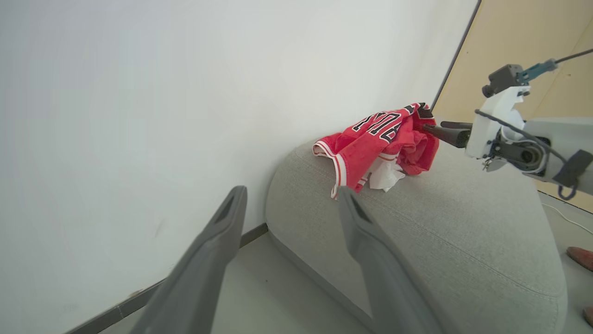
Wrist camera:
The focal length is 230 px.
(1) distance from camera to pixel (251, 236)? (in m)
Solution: About 0.664 m.
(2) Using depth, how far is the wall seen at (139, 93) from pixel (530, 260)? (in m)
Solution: About 0.601 m.
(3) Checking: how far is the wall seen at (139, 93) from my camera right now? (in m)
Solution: About 0.297 m.
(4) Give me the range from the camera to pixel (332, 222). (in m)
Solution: About 0.444 m.
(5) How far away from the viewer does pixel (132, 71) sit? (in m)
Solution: About 0.280 m.
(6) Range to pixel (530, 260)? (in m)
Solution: About 0.309 m.
